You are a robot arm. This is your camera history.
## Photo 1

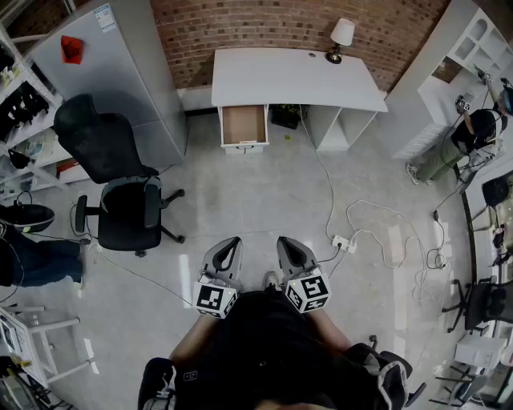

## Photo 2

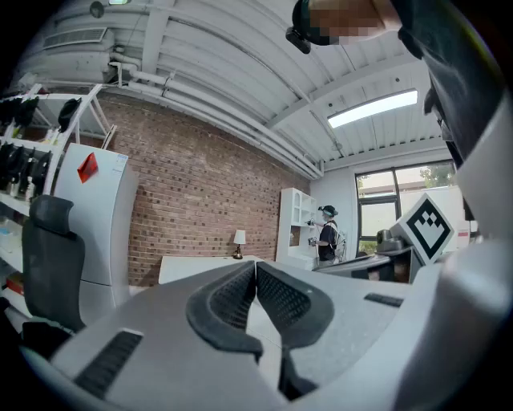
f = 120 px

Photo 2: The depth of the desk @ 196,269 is 0.97 m.
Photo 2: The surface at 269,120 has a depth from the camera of 1.71 m.
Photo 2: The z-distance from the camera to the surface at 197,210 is 1.36 m.
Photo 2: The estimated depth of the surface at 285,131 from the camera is 1.92 m.
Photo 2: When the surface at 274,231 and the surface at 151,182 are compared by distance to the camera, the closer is the surface at 151,182.
